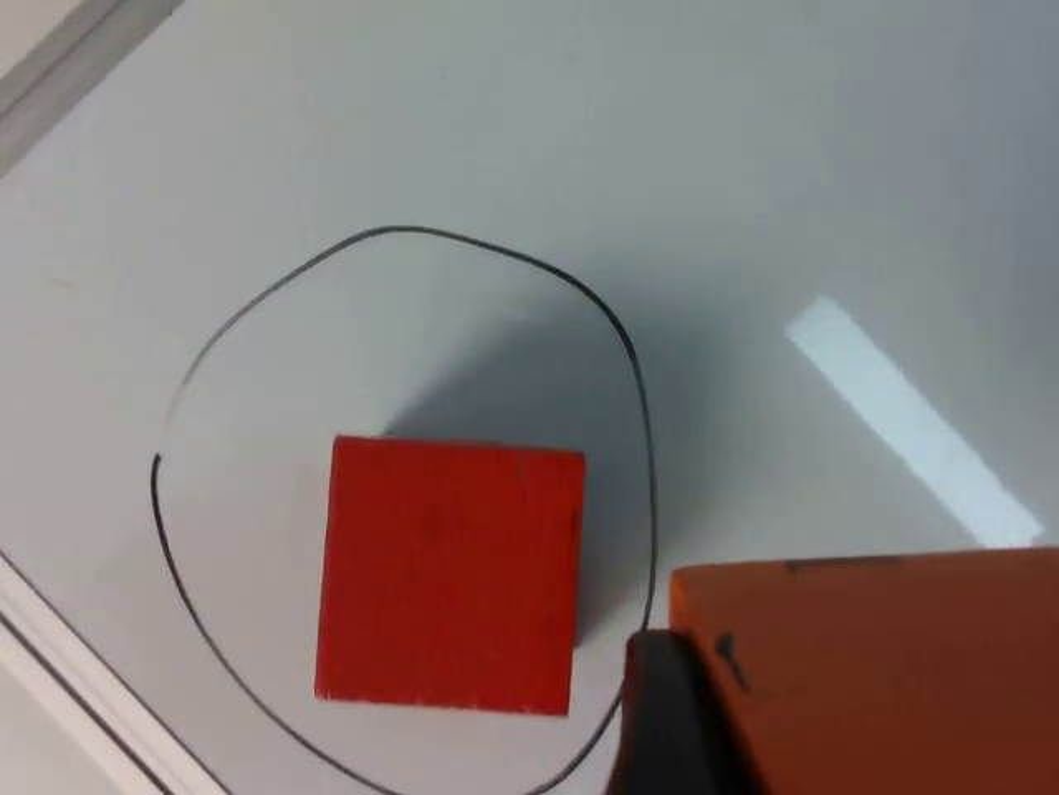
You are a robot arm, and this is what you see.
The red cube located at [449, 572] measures 1.9 inches across.
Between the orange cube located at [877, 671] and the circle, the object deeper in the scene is the circle.
